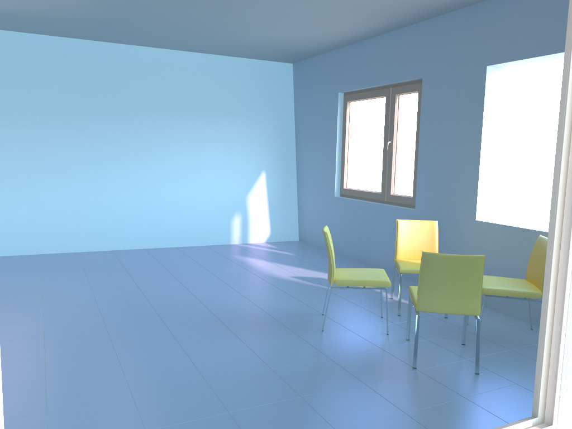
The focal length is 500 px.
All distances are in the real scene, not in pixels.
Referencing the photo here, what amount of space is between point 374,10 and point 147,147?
3.21 m

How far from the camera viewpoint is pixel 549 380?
77 cm

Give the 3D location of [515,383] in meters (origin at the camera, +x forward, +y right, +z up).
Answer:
(2.75, 1.27, -0.94)

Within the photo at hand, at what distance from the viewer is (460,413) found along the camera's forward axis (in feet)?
7.90

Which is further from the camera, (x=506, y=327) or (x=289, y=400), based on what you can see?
(x=506, y=327)

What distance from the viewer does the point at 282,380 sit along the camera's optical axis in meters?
2.72

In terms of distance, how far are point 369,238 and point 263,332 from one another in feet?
7.98

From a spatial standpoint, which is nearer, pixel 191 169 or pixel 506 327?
pixel 506 327

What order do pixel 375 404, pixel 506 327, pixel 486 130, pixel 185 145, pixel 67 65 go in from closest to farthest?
pixel 375 404
pixel 506 327
pixel 486 130
pixel 67 65
pixel 185 145

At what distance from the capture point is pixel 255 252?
20.3ft

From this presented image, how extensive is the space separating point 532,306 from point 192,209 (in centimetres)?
413

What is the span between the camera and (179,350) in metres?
3.08

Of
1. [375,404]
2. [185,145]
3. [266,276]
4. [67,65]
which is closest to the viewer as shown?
[375,404]

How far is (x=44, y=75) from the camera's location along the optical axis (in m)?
5.63

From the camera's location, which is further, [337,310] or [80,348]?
[337,310]

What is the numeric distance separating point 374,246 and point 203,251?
6.91 feet

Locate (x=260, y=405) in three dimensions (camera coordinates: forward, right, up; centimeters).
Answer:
(244, -13, -94)

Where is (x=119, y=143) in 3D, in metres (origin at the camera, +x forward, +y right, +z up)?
(5.99, -2.01, 0.85)

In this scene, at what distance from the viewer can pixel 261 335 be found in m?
3.36

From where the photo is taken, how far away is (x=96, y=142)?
231 inches

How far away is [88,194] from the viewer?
5.88m

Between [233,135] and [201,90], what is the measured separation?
71 cm

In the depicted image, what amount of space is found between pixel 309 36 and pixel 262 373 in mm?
3873
